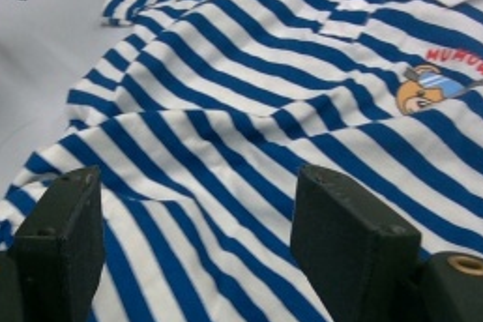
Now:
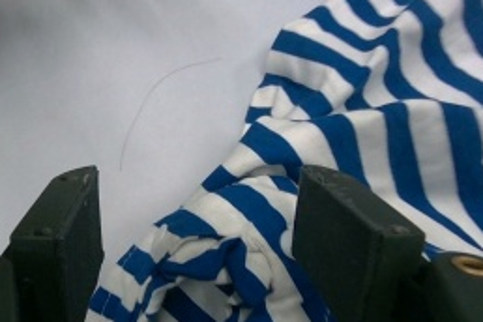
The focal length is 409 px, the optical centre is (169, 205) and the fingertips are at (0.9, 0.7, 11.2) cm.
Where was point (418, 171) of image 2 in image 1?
[149, 157]
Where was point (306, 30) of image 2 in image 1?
[82, 86]
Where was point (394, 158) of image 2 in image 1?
[127, 153]
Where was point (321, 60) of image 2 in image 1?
[88, 104]
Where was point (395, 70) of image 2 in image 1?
[142, 98]
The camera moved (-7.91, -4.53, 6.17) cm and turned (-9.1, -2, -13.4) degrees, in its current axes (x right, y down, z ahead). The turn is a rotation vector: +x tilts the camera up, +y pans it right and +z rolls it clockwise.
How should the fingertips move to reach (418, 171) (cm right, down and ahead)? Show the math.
Same point in image 1: (149, 157)
Lens distortion: small
Without the rotation = (149, 157) rotated by (9.1, 2, 13.4) degrees = (183, 88)
Disparity in x = 183 - 418 = -235 px
Pixels from centre = 183 - 169 = 14 px
Depth = (focal length * move right - pixels from centre * move ahead) / disparity = (409 * (-7.91) - 14 * 6.17) / (-235) = (-3235.19 - 86.38) / (-235) = -3321.57 / (-235) = 14.1 cm
Right of the camera = (x - centre x) * depth / focal length = (418 - 169) * 14.1 / 409 = 8.6 cm
Down from the camera = (y - centre y) * depth / focal length = (171 - 205) * 14.1 / 409 = -1.2 cm
Offset = (right, down, depth) - fingertips = (8.6, -1.2, 14.1) - (0.9, 0.7, 11.2) = (7.7, -1.9, 2.9) cm
Between the fingers? no
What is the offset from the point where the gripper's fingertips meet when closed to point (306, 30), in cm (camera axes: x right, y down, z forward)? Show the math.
Same point in image 1: (82, 86)
Lens distortion: small
Without the rotation = (82, 86) rotated by (9.1, 2, 13.4) degrees = (131, -4)
Disparity in x = 131 - 306 = -175 px
Pixels from centre = 131 - 169 = -38 px
Depth = (focal length * move right - pixels from centre * move ahead) / disparity = (409 * (-7.91) - (-38) * 6.17) / (-175) = (-3235.19 - (-234.46)) / (-175) = -3000.73 / (-175) = 17.1 cm
Right of the camera = (x - centre x) * depth / focal length = (306 - 169) * 17.1 / 409 = 5.7 cm
Down from the camera = (y - centre y) * depth / focal length = (30 - 205) * 17.1 / 409 = -7.3 cm
Offset = (right, down, depth) - fingertips = (5.7, -7.3, 17.1) - (0.9, 0.7, 11.2) = (4.8, -8.0, 5.9) cm
Between the fingers? no
